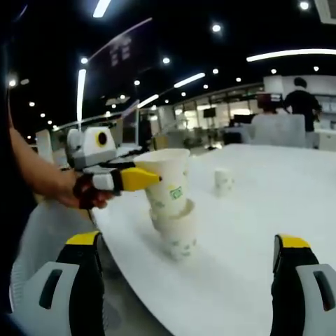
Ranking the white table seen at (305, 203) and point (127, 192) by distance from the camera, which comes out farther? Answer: point (127, 192)
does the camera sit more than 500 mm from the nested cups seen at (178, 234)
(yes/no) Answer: No
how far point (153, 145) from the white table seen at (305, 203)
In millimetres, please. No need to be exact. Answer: 5632
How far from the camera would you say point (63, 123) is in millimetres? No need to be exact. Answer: 5330
